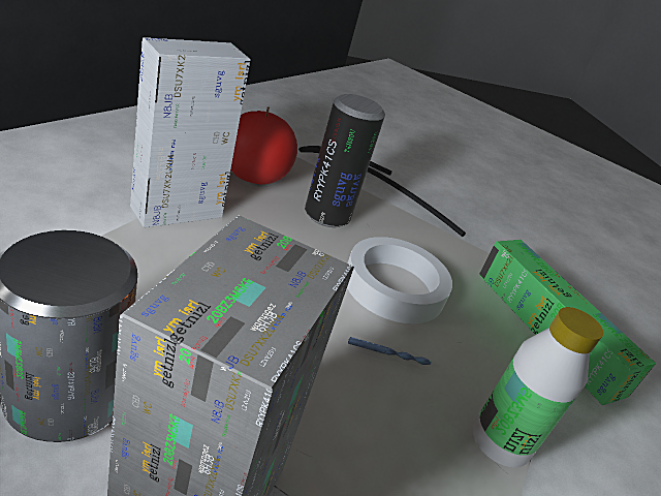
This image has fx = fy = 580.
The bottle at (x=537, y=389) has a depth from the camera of 383 millimetres.
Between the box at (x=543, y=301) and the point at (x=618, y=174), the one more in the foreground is the box at (x=543, y=301).
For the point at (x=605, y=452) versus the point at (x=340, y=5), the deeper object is the point at (x=340, y=5).
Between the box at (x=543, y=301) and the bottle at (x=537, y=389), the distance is 187 millimetres.
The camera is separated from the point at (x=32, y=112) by 756 millimetres.
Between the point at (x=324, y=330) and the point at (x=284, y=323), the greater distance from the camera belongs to the point at (x=324, y=330).
